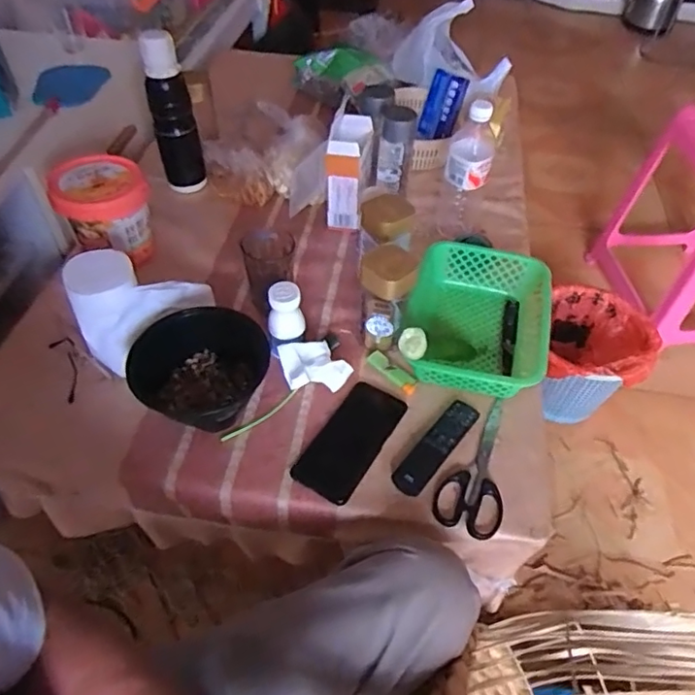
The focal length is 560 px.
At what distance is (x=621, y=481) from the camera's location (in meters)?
1.13

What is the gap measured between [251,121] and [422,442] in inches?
32.97

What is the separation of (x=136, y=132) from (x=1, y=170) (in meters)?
0.34

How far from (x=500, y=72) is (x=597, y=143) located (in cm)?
91.6

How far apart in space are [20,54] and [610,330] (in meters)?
1.35

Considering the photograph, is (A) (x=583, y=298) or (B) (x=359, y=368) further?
(A) (x=583, y=298)

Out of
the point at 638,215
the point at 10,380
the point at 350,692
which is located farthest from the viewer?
the point at 638,215

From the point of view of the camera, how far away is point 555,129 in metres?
1.91

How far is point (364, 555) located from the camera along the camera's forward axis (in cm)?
56.9

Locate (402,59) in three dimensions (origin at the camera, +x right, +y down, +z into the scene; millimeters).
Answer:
(117, -617, 1199)

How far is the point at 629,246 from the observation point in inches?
60.80

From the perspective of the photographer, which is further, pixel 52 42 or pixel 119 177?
pixel 52 42

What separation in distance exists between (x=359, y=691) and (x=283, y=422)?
308 mm

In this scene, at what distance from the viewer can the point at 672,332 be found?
50.56 inches

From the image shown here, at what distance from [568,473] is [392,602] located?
2.513 feet

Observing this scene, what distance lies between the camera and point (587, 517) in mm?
1087

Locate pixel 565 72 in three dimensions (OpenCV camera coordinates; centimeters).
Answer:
(81.4, -102.8, 209.1)

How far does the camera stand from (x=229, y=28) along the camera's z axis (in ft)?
5.23

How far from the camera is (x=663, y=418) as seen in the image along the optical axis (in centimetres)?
121.5

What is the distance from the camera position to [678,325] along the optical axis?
127.8 centimetres

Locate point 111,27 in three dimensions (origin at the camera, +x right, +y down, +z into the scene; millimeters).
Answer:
(-504, -682, 1193)

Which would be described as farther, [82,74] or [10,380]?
[82,74]

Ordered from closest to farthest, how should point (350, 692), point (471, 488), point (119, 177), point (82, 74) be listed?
point (350, 692) → point (471, 488) → point (119, 177) → point (82, 74)
